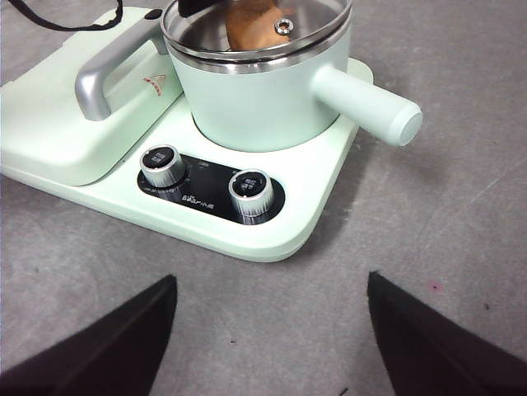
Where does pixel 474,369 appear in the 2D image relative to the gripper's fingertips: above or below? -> below
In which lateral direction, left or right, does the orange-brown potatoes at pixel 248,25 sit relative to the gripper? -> left
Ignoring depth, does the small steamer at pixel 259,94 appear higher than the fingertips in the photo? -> yes
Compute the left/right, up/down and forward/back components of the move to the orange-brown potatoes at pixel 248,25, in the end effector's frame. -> left by 19 mm, up by 93 mm, forward by 239 mm
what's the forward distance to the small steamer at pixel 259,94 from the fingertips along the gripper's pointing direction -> 188 mm
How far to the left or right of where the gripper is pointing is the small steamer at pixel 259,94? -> left by 8 mm
